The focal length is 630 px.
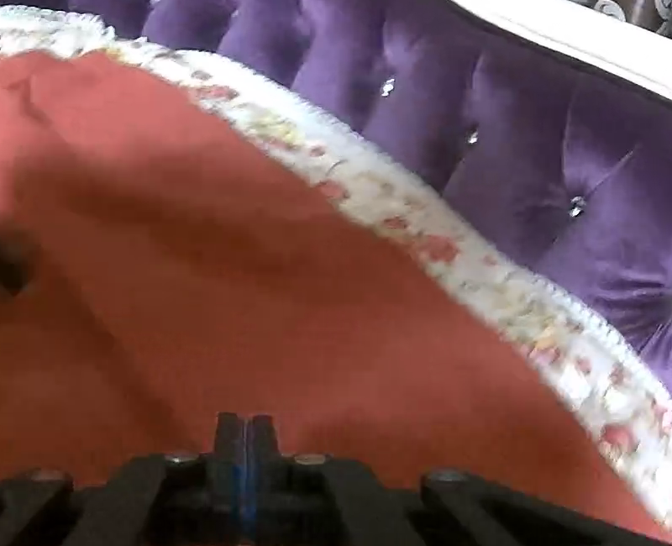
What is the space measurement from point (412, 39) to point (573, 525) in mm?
468

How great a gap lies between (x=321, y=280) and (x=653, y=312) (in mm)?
212

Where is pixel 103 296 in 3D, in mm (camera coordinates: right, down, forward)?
(-104, 10, 269)

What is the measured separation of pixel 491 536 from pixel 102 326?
8.83 inches

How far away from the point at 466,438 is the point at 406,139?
287 mm

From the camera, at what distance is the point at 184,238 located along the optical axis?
308 millimetres

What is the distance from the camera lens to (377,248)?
0.354 meters

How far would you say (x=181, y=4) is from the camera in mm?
606

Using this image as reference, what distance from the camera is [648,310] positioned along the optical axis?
35.9cm

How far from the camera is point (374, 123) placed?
51.6 cm

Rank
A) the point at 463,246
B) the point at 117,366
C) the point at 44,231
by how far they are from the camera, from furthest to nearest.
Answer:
the point at 463,246 > the point at 44,231 > the point at 117,366

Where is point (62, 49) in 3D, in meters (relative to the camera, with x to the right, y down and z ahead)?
(-0.253, -0.215, 0.527)

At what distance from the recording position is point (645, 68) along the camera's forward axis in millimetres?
370

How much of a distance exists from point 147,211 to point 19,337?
0.101 metres

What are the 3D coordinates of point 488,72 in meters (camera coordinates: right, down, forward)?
(0.116, -0.147, 0.441)

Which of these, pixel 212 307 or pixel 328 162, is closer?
pixel 212 307

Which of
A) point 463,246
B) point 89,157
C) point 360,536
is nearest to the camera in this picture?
point 360,536

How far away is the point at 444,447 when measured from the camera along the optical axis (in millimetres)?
264

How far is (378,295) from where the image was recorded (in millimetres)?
324

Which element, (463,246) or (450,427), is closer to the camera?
(450,427)

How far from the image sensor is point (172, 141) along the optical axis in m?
0.388

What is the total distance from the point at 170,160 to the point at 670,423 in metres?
0.337
